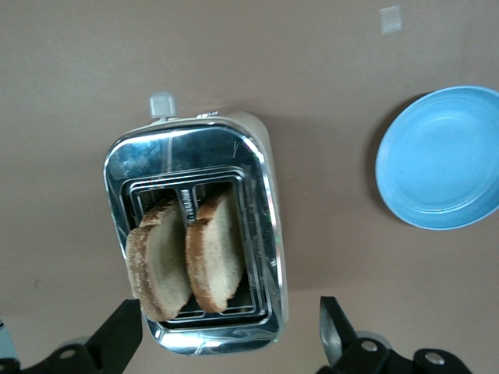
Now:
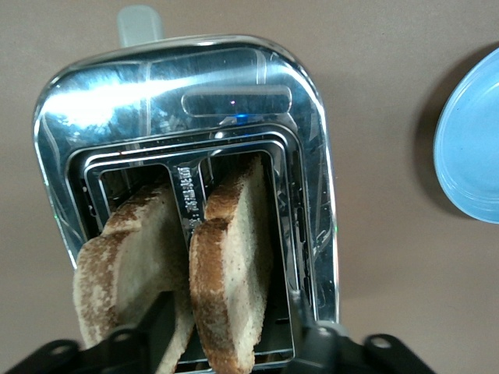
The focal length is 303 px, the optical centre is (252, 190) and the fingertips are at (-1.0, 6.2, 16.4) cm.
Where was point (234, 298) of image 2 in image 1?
[212, 264]
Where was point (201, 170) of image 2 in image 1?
[196, 191]
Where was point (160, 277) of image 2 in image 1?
[171, 254]
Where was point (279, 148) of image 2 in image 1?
[238, 179]
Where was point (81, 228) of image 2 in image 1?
[127, 224]
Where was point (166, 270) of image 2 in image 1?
[175, 251]
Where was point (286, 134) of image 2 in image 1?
[242, 171]
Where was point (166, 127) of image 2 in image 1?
[175, 168]
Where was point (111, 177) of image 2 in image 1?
[144, 194]
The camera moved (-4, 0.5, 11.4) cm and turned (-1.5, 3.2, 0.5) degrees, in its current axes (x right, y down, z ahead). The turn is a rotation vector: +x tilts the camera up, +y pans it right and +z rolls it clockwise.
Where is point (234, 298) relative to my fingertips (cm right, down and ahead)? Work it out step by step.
Same point in image 1: (212, 264)
Lens distortion: small
Corrected for the turn = (212, 264) rotated by (1.5, -3.2, -0.5) degrees = (196, 257)
Shift in y = 257 - 298 = -41 px
Pixels from centre = 257 - 190 = 67 px
Depth = (focal length · move down - pixels from centre · move ahead) / shift = (303 · 0.5 - 67 · 11.4) / (-41) = (151.5 - 763.8) / (-41) = -612.3 / (-41) = 14.9 cm
Right of the camera = (x - centre x) · depth / focal length = (234 - 252) · 14.9 / 303 = -0.9 cm
Down from the camera = (y - centre y) · depth / focal length = (298 - 190) · 14.9 / 303 = 5.3 cm
Offset = (right, down, depth) - fingertips = (-0.9, 5.3, 14.9) - (-1.0, 6.2, 16.4) = (0.1, -0.9, -1.5) cm
Would the fingertips close on that exact spot? maybe
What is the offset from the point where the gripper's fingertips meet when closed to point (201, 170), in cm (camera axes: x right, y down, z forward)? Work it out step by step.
Same point in image 1: (196, 191)
Lens distortion: small
Corrected for the turn = (196, 191) rotated by (1.5, -3.2, -0.5) degrees = (178, 184)
Shift in x = 178 - 201 = -23 px
Pixels from centre = 178 - 252 = -74 px
Depth = (focal length · move right - pixels from centre · move ahead) / shift = (303 · (-4) - (-74) · 11.4) / (-23) = (-1212 - (-843.6)) / (-23) = -368.4 / (-23) = 16.0 cm
Right of the camera = (x - centre x) · depth / focal length = (201 - 252) · 16.0 / 303 = -2.7 cm
Down from the camera = (y - centre y) · depth / focal length = (170 - 190) · 16.0 / 303 = -1.1 cm
Offset = (right, down, depth) - fingertips = (-2.7, -1.1, 16.0) - (-1.0, 6.2, 16.4) = (-1.7, -7.3, -0.4) cm
Would the fingertips close on that exact spot? no
